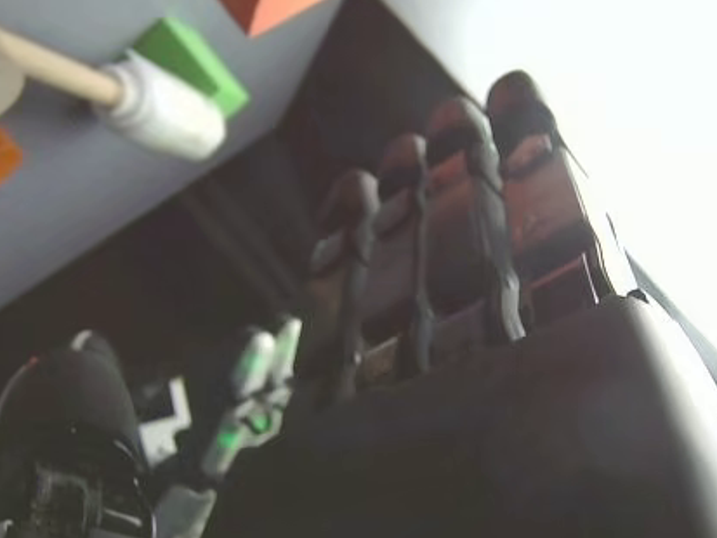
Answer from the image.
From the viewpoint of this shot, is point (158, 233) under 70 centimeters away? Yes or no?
No.
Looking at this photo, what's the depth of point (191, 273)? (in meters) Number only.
0.880
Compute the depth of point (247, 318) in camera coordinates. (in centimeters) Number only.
89.3
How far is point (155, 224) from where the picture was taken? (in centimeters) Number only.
87.3
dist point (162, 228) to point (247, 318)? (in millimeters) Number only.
187
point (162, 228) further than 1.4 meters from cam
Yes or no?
No.
